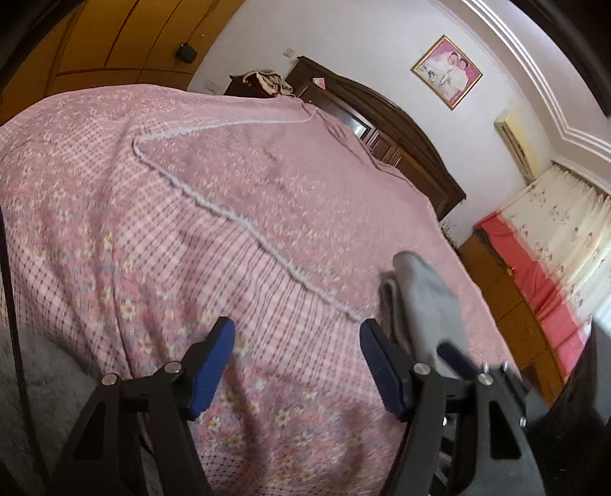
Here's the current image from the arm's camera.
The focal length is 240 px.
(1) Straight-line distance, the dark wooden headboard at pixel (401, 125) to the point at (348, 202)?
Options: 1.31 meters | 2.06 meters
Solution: 2.06 meters
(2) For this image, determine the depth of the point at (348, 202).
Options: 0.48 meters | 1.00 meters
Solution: 0.48 meters
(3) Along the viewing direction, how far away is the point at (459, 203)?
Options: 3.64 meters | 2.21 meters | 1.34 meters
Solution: 2.21 meters
